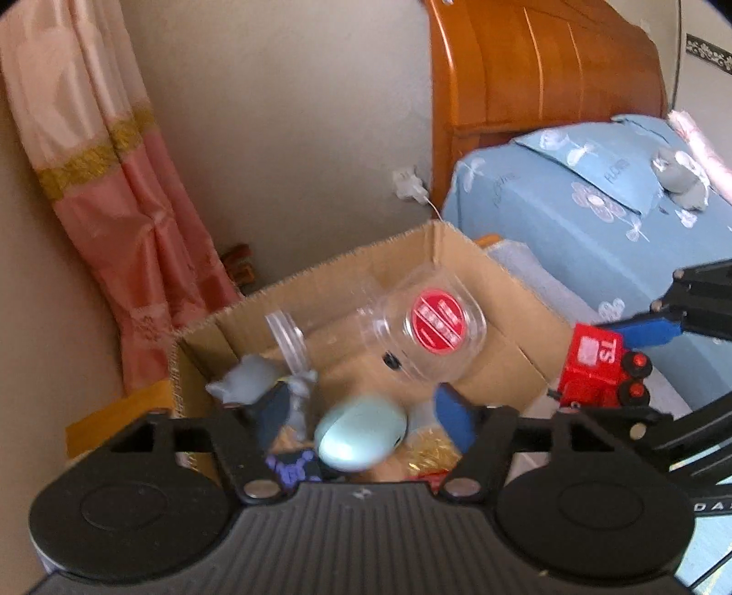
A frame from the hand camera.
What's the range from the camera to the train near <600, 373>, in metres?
0.125 metres
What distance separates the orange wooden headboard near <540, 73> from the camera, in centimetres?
74.6 centimetres
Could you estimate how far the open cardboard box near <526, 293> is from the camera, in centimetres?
22.2 centimetres
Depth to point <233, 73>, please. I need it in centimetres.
61.7 centimetres
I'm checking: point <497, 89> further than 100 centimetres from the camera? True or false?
false
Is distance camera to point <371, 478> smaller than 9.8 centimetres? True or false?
false
